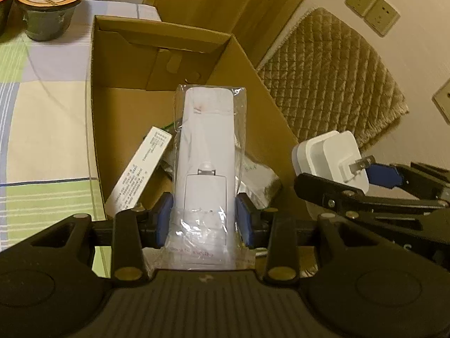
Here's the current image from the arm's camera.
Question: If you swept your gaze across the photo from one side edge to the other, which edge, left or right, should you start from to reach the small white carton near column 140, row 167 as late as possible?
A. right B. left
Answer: A

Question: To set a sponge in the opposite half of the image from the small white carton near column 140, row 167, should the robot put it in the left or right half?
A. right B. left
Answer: A

